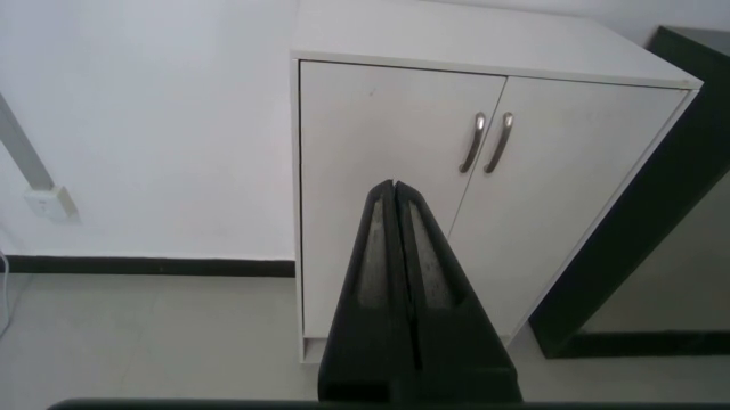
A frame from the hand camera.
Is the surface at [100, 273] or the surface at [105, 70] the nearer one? The surface at [105, 70] sits closer.
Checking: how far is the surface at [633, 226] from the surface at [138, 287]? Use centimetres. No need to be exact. That's roughly 111 centimetres.
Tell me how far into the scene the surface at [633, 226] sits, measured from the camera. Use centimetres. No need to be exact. Approximately 68 centimetres.
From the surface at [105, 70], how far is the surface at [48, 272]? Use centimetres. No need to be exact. About 63 centimetres.
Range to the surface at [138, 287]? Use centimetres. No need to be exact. Roughly 95 centimetres from the viewpoint.
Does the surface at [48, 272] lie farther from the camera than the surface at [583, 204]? yep
